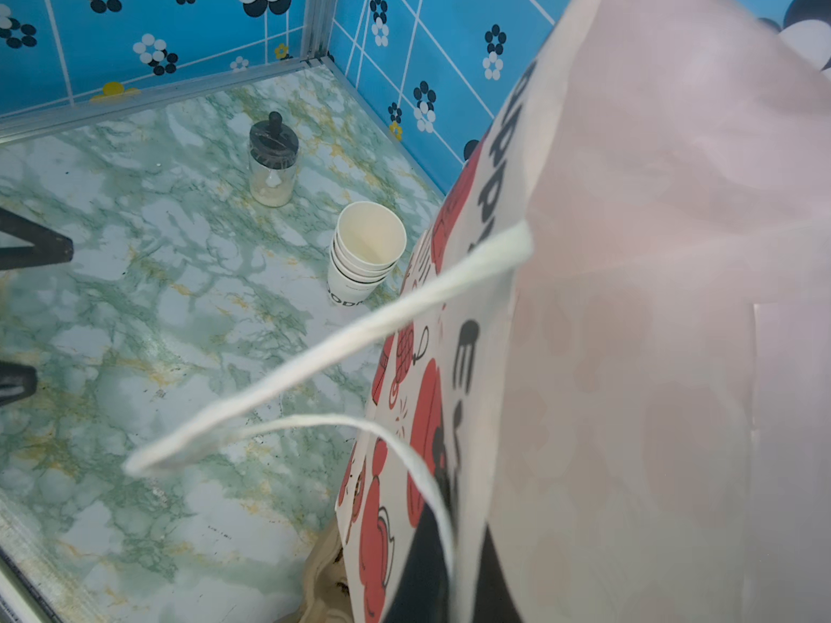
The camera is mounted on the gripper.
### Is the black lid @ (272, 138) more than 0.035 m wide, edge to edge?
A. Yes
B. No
A

